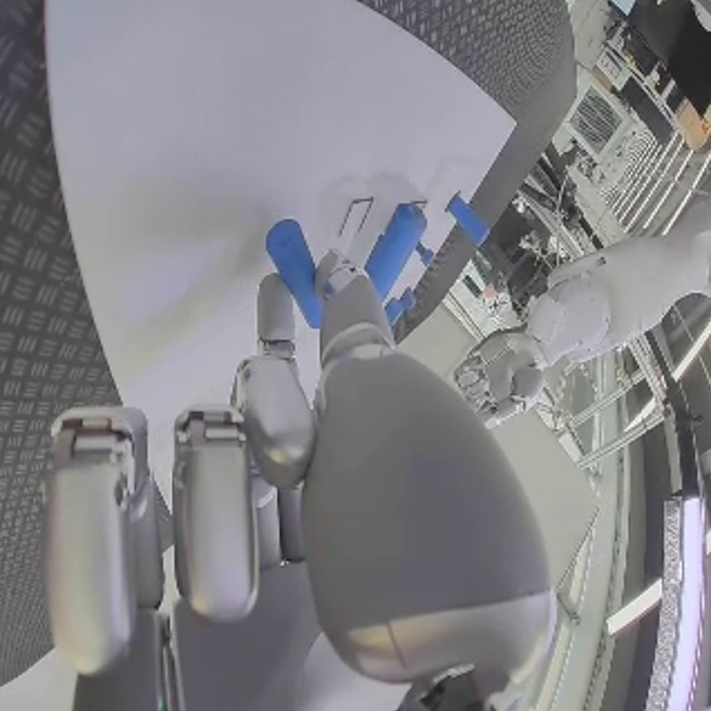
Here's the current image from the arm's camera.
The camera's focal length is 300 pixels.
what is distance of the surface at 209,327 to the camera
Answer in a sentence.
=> Looking through the camera, the surface at 209,327 is about 135mm away.
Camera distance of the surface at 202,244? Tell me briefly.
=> The surface at 202,244 sits 101mm from the camera.
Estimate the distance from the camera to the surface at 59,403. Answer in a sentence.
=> The range from the camera to the surface at 59,403 is 85mm.
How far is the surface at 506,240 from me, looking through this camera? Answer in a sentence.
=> The distance between the camera and the surface at 506,240 comes out to 1626mm.
